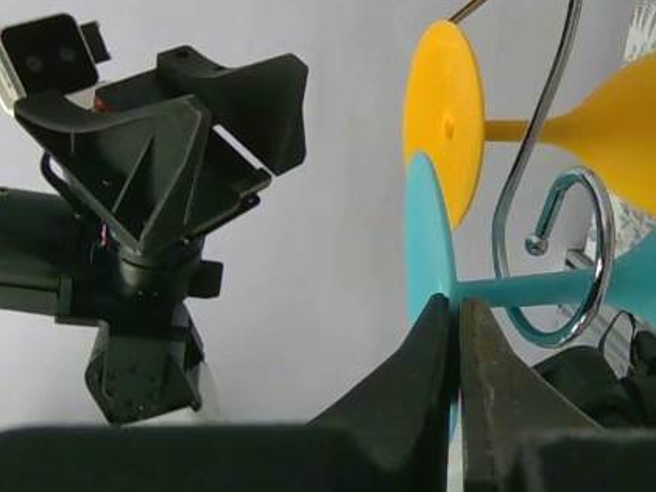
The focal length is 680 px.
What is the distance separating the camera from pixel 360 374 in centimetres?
89.5

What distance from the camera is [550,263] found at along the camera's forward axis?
87.9 cm

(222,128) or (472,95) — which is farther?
(222,128)

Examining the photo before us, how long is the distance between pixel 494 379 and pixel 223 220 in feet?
0.971

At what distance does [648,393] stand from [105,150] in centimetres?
48.2

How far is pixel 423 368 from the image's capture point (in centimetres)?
9.8

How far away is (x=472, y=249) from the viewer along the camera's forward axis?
0.838m

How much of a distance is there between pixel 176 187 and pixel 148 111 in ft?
0.116

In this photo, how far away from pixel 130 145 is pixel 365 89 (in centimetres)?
47.5

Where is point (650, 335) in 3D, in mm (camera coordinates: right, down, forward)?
(324, 92, 635)

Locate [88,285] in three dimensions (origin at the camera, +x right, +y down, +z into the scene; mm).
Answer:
(-141, 24, 444)

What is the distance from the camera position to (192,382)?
19.26 inches

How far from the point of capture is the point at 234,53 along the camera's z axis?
0.748 m

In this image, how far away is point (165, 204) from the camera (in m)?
0.326

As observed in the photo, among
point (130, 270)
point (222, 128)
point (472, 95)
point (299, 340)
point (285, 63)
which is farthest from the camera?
point (299, 340)

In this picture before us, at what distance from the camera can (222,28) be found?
0.739 meters

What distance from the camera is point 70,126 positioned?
13.45 inches

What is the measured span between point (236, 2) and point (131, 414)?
44.8 cm

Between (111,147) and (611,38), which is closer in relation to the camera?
(111,147)

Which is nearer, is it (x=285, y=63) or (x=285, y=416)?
(x=285, y=63)

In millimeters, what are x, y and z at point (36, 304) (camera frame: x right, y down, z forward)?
(-168, 34, 440)

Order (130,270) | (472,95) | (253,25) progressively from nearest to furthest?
(472,95) → (130,270) → (253,25)

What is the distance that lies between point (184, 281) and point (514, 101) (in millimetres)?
493
